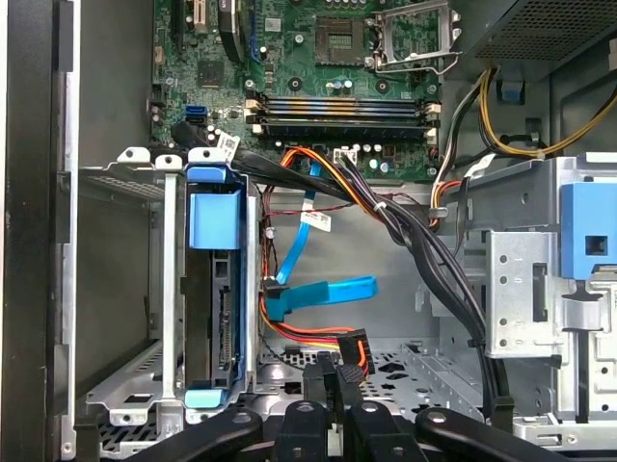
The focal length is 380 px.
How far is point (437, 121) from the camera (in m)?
0.31
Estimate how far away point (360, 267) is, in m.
0.34
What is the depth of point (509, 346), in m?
0.18
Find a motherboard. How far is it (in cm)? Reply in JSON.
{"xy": [277, 74], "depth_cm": 32.4}
